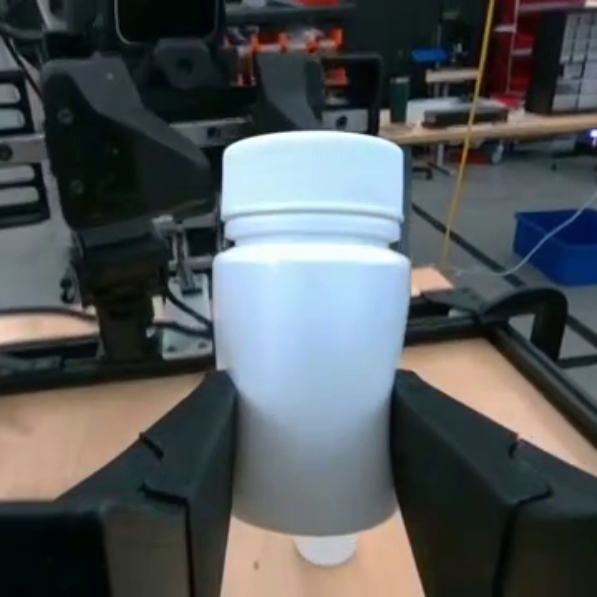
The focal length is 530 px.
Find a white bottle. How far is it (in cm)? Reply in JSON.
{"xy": [312, 276], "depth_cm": 9.0}
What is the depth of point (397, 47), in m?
4.334
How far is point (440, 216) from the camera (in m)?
3.423
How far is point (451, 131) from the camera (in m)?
2.004
